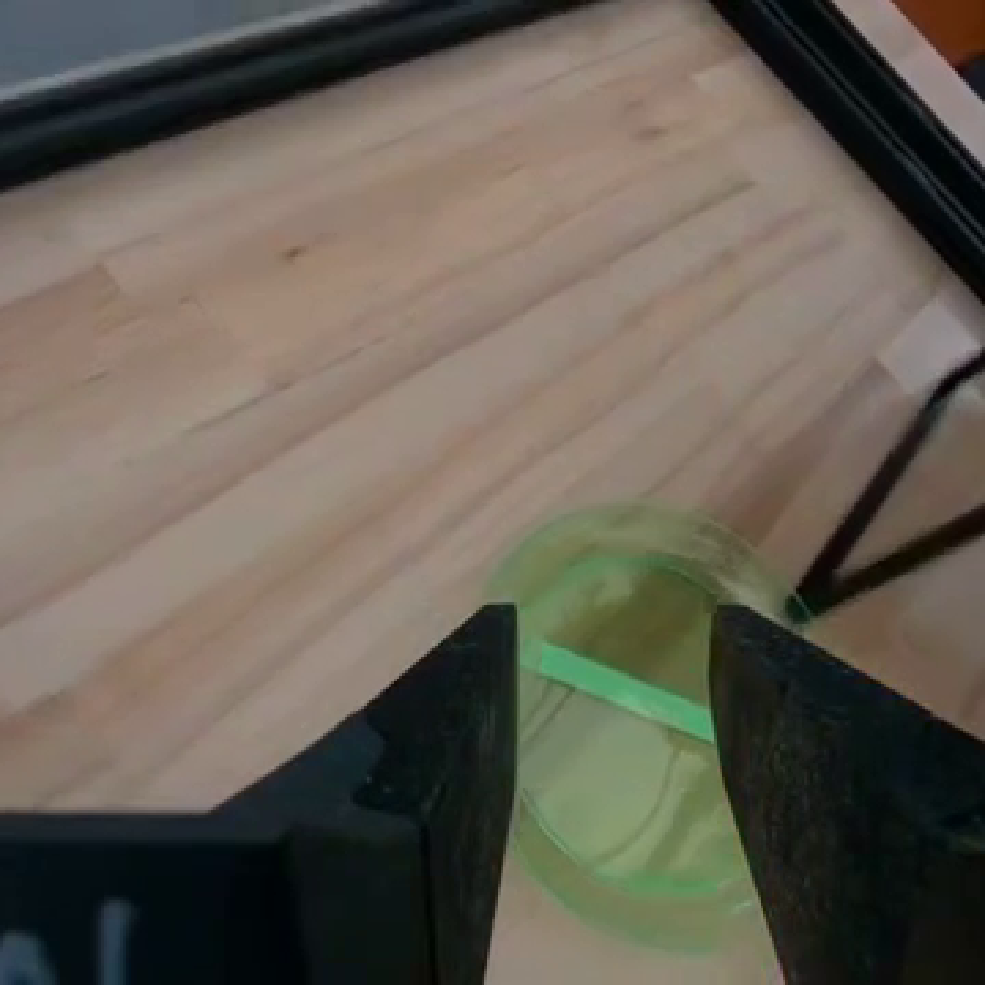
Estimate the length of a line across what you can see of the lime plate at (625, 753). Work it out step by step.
Actual size ≈ 15.8 cm
Edges: (605, 928), (645, 504)
Size in the image = √((645 - 605)² + (928 - 504)²) = 426 px
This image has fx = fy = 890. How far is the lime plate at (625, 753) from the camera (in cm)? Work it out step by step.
Distance from the camera = focal length × actual size / size in the image = 890 × 15.8 / 426 = 33.0 cm
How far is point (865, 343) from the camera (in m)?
0.47
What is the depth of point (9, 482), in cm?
26.8
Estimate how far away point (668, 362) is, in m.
0.40
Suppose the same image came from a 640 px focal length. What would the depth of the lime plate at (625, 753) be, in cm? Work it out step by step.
Distance from the camera = focal length × actual size / size in the image = 640 × 15.8 / 426 = 23.7 cm
